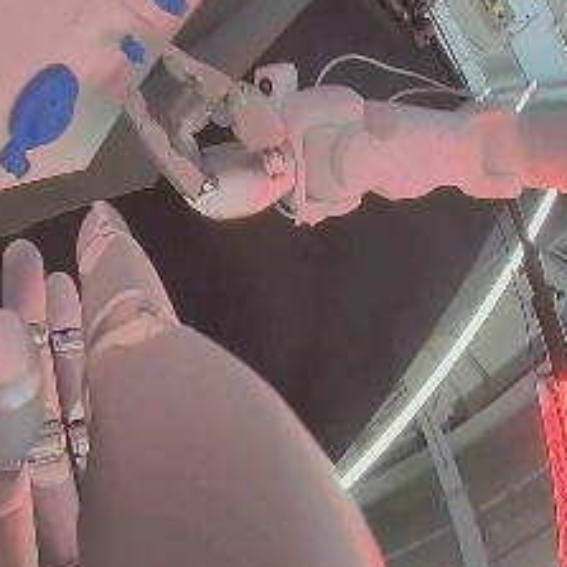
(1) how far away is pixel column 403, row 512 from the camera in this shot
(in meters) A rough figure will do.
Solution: 2.7
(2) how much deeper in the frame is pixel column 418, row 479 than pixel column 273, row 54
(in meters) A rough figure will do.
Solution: 2.1
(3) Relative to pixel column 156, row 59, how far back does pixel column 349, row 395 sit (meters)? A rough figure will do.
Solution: 0.9
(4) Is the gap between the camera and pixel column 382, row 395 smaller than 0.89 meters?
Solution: No
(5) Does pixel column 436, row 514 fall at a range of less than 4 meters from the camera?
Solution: Yes
